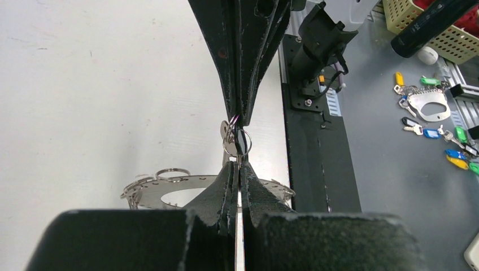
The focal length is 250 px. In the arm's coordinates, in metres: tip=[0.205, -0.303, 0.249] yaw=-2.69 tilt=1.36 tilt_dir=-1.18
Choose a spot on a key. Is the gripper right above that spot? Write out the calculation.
Key: pixel (241, 141)
Going straight down, the gripper lands at: (196, 221)
Error right in the picture: about 0.002 m
Error up in the picture: about 0.020 m
Picture right, in the arm's axes = (cos(yaw), sin(yaw)) = (cos(-2.69), sin(-2.69)) = (-0.900, -0.436)
Picture up, in the arm's axes = (-sin(yaw), cos(yaw)) = (0.436, -0.900)
Move = error right * picture right + error up * picture up = 0.002 * (-0.900, -0.436) + 0.020 * (0.436, -0.900) = (0.007, -0.019) m
New position = tip + move = (0.205, -0.303) + (0.007, -0.019) = (0.212, -0.322) m
Length of the move = sqrt(0.007^2 + (-0.019)^2) = 0.02025 m
Lined up (within 0.02 m)? 0.02025 >= 0.02, so no
